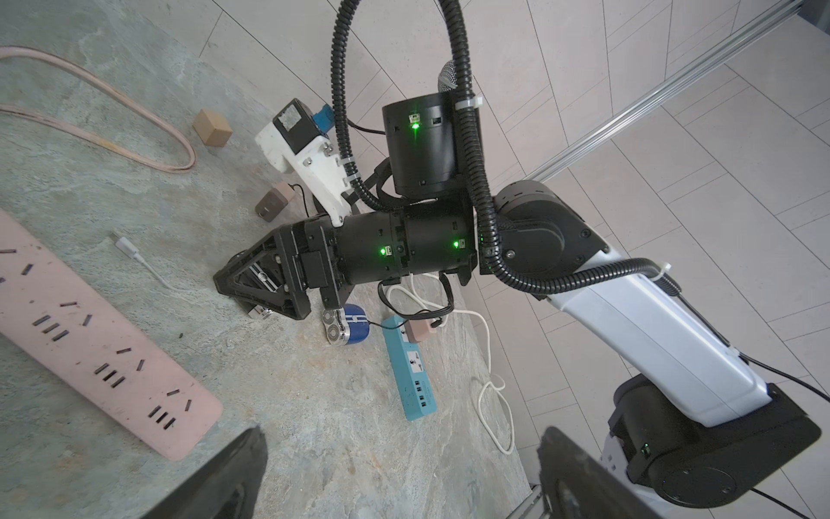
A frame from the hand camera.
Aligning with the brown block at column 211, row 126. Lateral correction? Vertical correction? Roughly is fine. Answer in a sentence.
The lateral and vertical move bringing the gripper in line with the brown block at column 211, row 126 is 23 centimetres left and 8 centimetres up.
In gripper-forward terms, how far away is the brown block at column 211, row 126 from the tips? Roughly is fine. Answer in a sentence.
Counting only the direction the gripper points, the brown block at column 211, row 126 is ahead of the jaw tips by 33 centimetres.
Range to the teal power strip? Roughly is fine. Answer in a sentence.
From where the picture was taken, the teal power strip is about 46 centimetres away.
